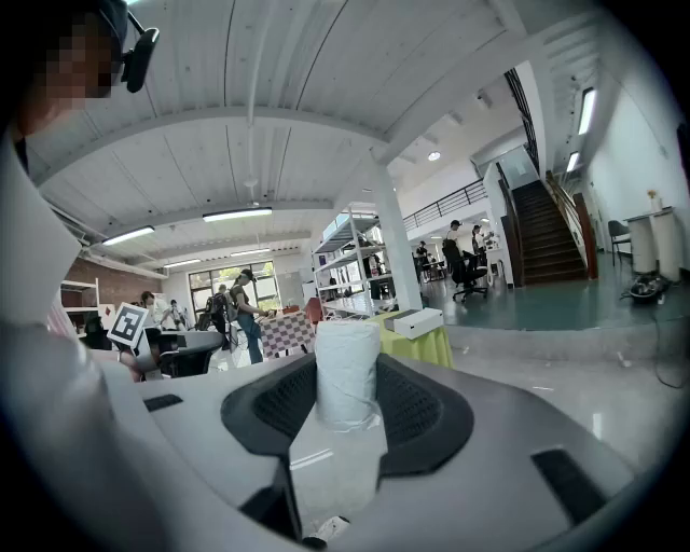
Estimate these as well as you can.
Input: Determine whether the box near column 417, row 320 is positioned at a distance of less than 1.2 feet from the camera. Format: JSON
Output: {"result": false}
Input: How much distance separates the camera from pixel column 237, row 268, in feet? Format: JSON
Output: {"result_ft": 16.3}
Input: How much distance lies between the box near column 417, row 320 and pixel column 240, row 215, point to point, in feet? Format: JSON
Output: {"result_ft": 9.7}
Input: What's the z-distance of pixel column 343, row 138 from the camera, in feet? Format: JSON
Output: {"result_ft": 5.9}
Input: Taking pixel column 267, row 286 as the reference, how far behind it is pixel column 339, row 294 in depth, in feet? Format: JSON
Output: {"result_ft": 6.1}
